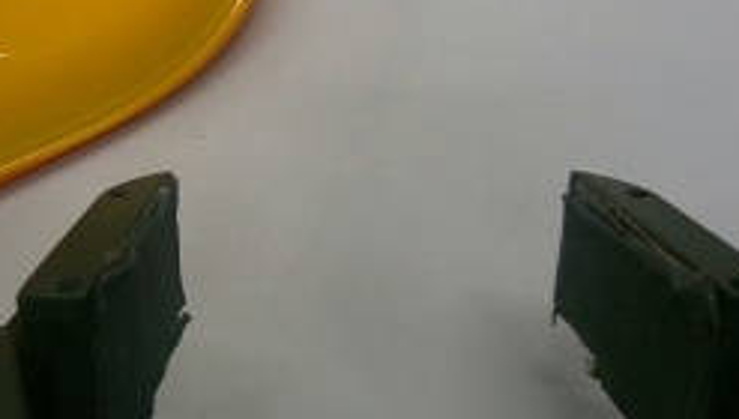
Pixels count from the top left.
distance camera the spot at pixel column 641, row 10
[mm] Leave out the unit. Answer: 165
camera to the spot at pixel column 201, row 160 distance pls
[mm] Leave out the unit. Answer: 156
The spot at pixel column 626, row 76 or the spot at pixel column 695, row 351, farther from camera? Answer: spot at pixel column 626, row 76
